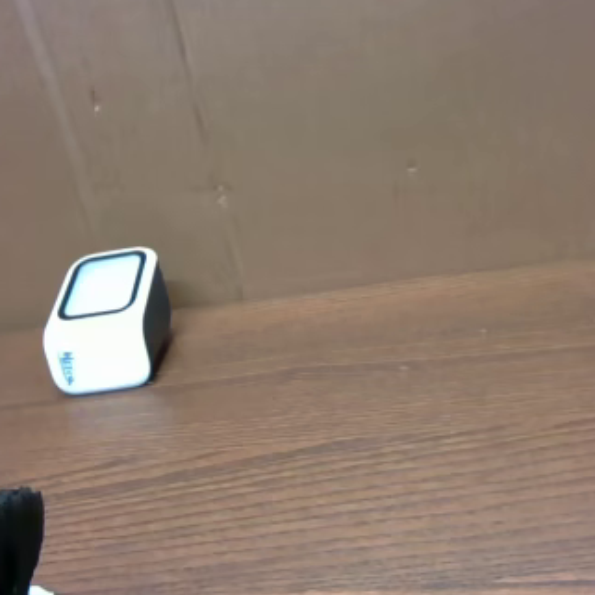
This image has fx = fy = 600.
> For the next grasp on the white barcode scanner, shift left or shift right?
left
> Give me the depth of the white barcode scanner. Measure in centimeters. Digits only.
50
